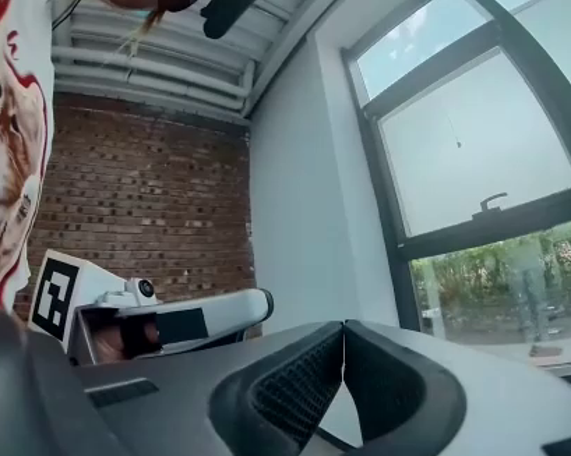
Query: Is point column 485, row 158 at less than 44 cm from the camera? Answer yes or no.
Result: no
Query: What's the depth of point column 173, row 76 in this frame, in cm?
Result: 142.0 cm
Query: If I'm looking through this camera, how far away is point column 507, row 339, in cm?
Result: 51.4 cm
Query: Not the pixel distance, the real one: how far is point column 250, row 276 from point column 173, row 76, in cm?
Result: 172.1 cm
